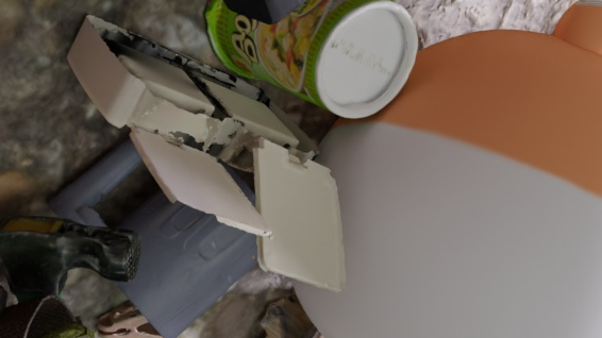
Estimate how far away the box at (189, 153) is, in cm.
55.4
